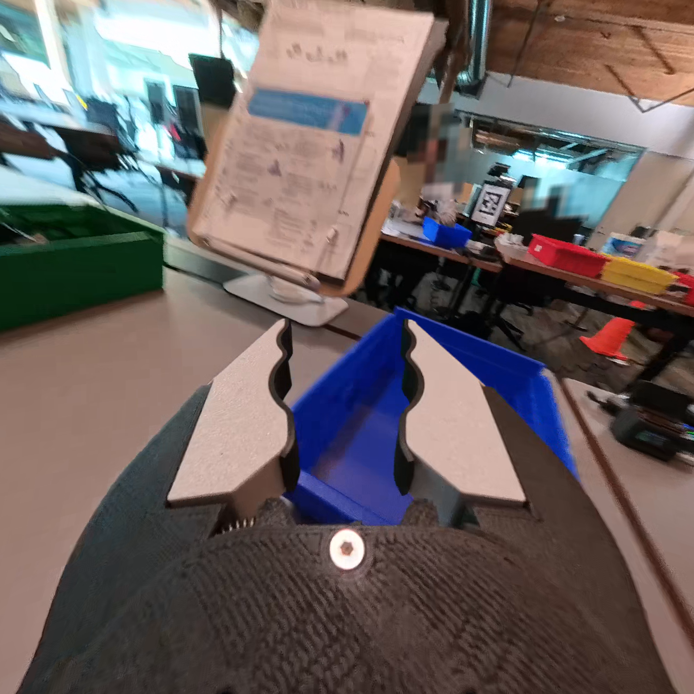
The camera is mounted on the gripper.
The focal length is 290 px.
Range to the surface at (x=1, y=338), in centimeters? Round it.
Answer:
36 cm.
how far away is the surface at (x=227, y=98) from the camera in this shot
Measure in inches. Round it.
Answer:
65 in.
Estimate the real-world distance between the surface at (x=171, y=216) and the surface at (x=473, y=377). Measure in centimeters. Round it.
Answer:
442 cm.
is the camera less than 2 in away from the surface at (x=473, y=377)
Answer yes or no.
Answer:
No.
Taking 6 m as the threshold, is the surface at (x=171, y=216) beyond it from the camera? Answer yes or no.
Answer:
No.
